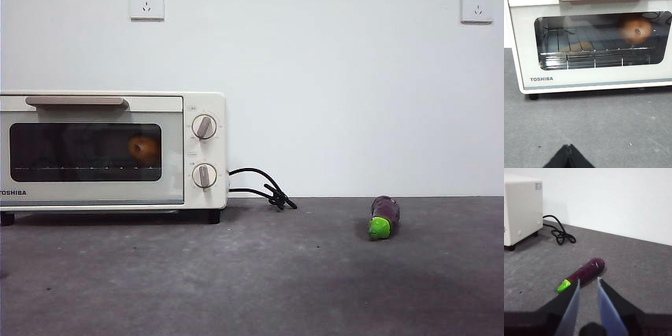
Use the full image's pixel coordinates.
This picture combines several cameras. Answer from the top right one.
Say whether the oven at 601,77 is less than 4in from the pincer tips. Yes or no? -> No.
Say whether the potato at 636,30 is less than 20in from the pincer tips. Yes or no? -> Yes.
